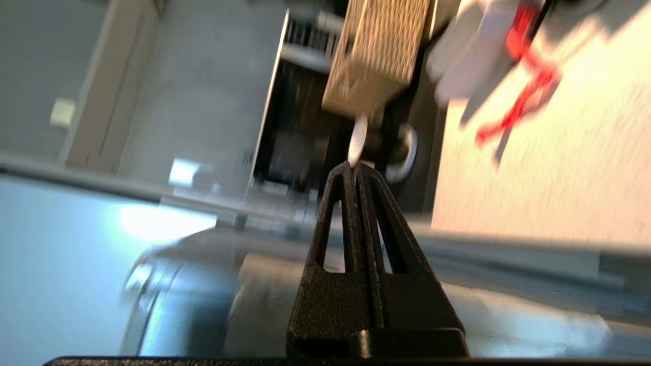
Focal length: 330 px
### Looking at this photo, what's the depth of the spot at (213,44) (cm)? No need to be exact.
139 cm

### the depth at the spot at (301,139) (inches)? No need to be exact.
37 in

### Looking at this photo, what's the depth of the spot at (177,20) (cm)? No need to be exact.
135 cm

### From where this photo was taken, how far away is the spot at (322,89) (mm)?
980 mm

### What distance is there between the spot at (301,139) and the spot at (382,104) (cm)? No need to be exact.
25 cm

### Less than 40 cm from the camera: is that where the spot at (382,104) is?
No

